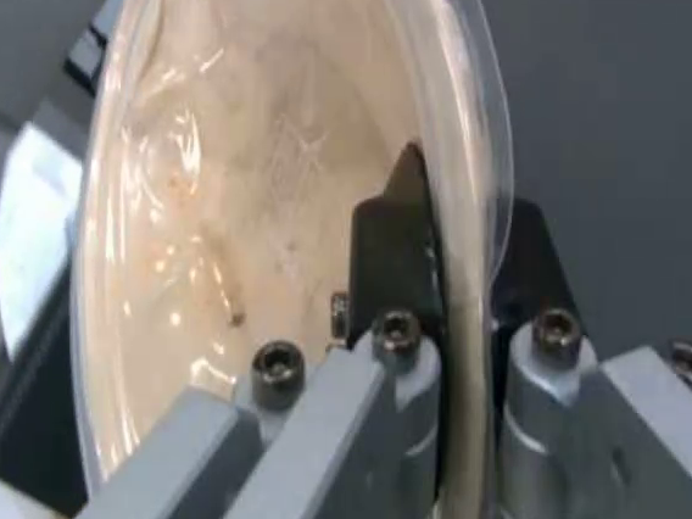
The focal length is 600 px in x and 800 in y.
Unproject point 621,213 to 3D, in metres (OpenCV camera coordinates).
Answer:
(0.094, -0.012, 0.196)

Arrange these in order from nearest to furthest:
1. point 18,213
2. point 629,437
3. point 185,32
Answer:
point 629,437
point 185,32
point 18,213

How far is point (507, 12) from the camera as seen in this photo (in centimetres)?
30.1

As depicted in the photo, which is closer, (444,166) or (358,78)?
(444,166)

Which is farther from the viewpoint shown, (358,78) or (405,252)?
(358,78)

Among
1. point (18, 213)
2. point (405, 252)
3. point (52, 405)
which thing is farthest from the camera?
point (18, 213)

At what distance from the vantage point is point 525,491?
10.3 cm

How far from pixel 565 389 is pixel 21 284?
38.0 centimetres

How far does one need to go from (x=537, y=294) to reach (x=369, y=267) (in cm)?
3.1

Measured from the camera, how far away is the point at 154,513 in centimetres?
7.5

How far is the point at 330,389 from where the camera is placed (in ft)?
0.282

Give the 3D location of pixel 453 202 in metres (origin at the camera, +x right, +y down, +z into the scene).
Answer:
(0.021, -0.008, 0.113)

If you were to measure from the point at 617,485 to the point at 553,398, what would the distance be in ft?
0.043

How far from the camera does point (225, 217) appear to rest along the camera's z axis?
20.3cm

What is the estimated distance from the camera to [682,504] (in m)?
0.072

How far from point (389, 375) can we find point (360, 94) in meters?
0.090

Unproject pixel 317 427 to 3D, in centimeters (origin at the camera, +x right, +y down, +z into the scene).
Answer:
(-0.4, 1.6, 8.1)

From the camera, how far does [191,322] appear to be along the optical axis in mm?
206

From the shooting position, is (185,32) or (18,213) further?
(18,213)

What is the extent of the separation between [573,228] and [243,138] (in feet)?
0.390

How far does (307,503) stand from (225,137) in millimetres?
144

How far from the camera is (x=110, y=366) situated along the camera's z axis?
0.683 ft

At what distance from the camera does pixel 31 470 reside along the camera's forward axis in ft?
1.074
